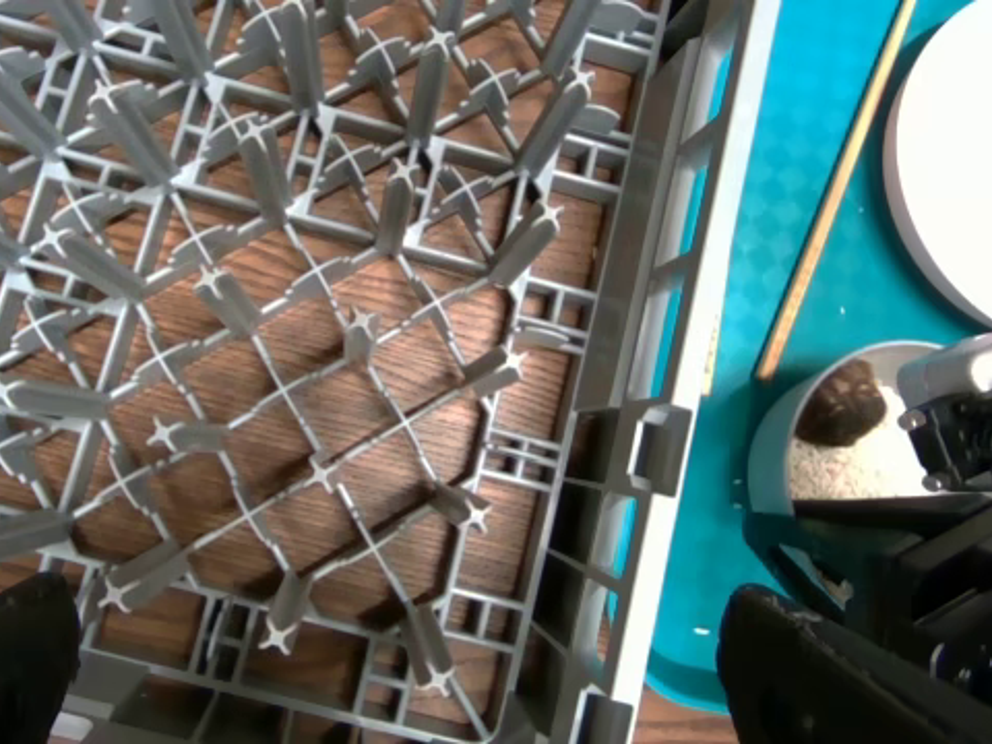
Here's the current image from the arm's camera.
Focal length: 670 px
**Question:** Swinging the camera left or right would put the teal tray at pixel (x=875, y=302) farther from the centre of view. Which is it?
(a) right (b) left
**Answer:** (b)

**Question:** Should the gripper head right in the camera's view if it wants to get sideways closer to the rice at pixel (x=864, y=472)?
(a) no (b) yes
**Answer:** (b)

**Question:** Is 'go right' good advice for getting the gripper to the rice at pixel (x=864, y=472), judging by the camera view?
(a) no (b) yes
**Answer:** (b)

